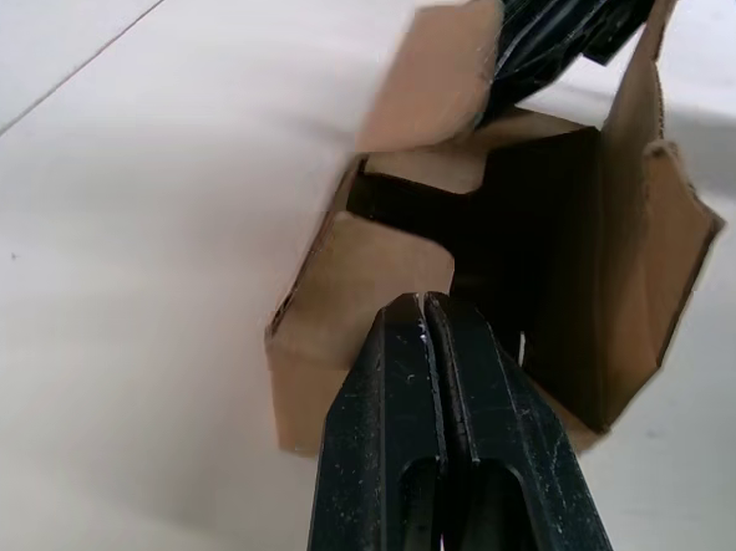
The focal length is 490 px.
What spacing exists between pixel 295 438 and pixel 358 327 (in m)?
0.042

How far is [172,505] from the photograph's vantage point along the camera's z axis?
12.2 cm

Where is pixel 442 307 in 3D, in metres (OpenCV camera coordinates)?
(0.012, 0.005, 0.082)

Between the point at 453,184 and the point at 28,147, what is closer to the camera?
the point at 453,184

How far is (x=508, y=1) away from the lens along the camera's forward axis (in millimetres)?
129

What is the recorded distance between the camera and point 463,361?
0.221 ft

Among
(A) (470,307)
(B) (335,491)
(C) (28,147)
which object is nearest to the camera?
(B) (335,491)

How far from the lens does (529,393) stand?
0.066m

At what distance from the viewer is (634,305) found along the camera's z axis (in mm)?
79

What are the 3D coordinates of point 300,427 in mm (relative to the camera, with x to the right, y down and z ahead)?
(-16, 36, 118)

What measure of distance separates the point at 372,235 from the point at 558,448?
0.067m

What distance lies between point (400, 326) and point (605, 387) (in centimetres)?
4.1

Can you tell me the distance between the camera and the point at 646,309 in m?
0.075

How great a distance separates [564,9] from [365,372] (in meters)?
0.114

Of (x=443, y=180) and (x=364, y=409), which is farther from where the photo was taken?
(x=443, y=180)

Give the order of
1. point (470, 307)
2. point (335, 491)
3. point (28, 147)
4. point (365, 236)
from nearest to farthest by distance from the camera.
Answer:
point (335, 491), point (470, 307), point (365, 236), point (28, 147)

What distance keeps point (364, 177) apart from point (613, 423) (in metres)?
0.076

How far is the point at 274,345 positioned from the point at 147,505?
0.061 m

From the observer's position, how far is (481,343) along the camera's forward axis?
70 millimetres

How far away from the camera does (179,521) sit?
11.9 centimetres

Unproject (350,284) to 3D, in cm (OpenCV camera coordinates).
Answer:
(-0.4, 0.2, 10.5)

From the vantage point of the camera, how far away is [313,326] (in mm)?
98
